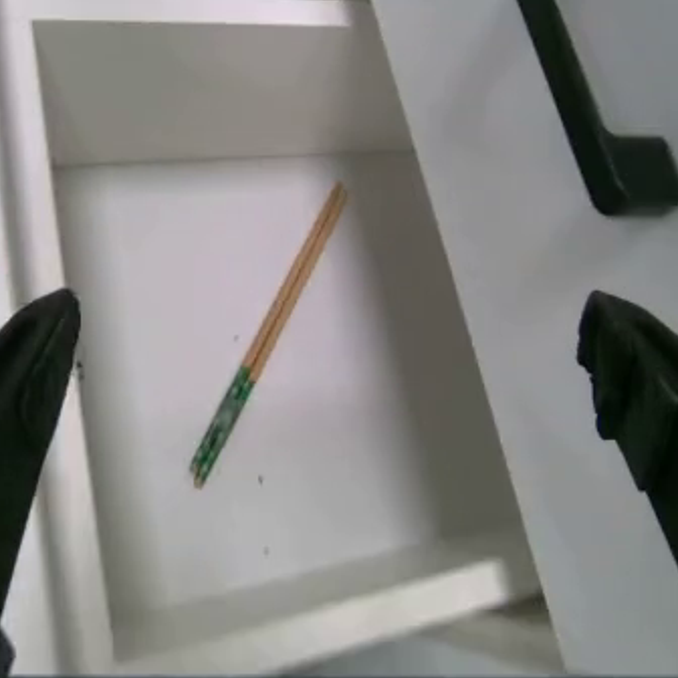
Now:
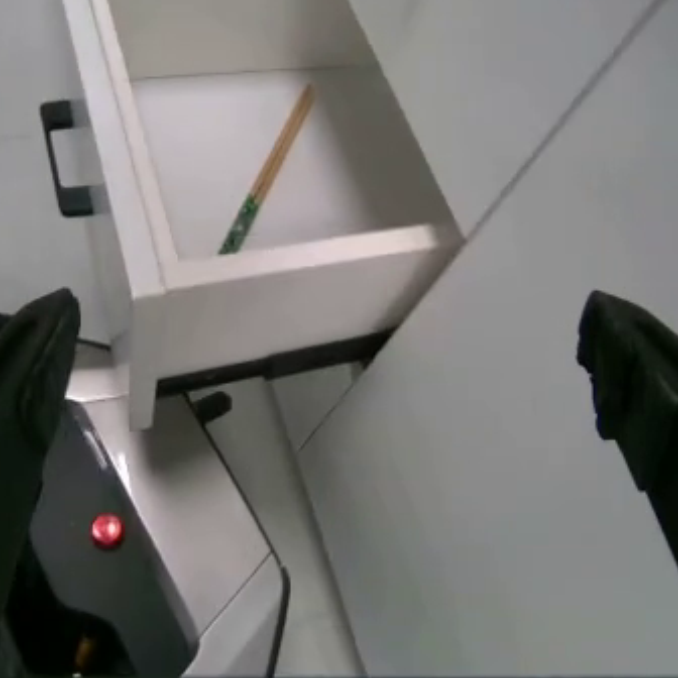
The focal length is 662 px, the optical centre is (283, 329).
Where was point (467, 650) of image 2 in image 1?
out of view
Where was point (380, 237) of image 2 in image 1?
[429, 589]
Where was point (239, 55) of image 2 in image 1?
[248, 137]
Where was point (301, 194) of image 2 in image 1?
[314, 354]
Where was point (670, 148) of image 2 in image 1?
out of view
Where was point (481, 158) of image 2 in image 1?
[628, 618]
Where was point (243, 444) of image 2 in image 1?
hidden
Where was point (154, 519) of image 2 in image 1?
out of view
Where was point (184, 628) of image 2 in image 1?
out of view
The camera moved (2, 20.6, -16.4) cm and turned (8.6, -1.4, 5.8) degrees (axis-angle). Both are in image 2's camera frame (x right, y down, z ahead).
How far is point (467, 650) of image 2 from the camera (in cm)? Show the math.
In image 1: out of view, so can't triangulate
Estimated depth ≈ 45.9 cm
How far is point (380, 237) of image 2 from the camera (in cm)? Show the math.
In image 1: (429, 589)
Lens distortion: small
Without the rotation = (429, 589) rotated by (-8.6, 1.4, -5.8) degrees = (490, 695)
Disparity in y = 695 − 237 = 458 px
Pixels from centre = 695 − 329 = 366 px
Depth = (focal length × move down − pixels from centre × move ahead) ÷ disparity = (662 × 20.6 − 366 × (-16.4)) ÷ 458 = (13637.2 − (-6002.4)) ÷ 458 = 19639.6 ÷ 458 = 42.9 cm
